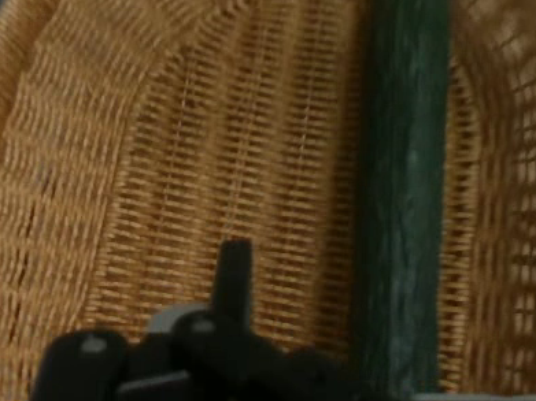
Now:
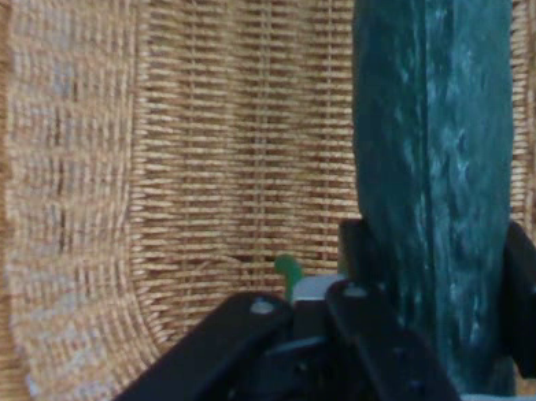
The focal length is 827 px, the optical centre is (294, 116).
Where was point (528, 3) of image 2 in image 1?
[480, 165]
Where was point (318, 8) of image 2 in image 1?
[292, 143]
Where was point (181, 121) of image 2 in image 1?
[149, 229]
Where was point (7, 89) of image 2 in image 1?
out of view
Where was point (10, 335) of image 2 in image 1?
out of view
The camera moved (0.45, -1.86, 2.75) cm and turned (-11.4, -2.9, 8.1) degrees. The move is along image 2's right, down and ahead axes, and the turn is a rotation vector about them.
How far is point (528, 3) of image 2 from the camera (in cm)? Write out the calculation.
Same point in image 1: (480, 165)
Lens distortion: small
Corrected for the turn = (480, 165) rotated by (11.4, 2.9, -8.1) degrees = (520, -31)
Disparity in y = -31 - 3 = -34 px
Pixels from centre = -31 - 116 = -147 px
Depth = (focal length × move down - pixels from centre × move ahead) / disparity = (827 × (-1.86) - (-147) × 2.75) / (-34) = (-1538.22 - (-404.25)) / (-34) = -1133.97 / (-34) = 33.4 cm
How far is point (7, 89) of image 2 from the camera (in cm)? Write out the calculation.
Same point in image 1: out of view, so can't triangulate
Depth by eye ≈ 33.5 cm
